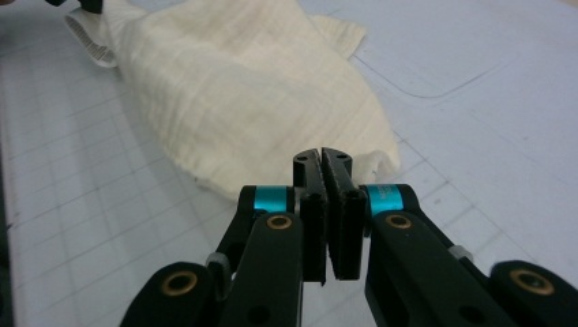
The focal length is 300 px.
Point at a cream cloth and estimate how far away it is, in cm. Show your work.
Location: (186, 52)
Edges: (138, 99), (375, 99)
Size in the image = 375 − 138 = 237 px
True size ≈ 17.2 cm
Depth = focal length × true size / size in the image = 300 × 17.2 / 237 = 21.8 cm
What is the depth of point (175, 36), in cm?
21.9
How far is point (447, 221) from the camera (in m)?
0.17
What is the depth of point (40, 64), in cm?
26.4
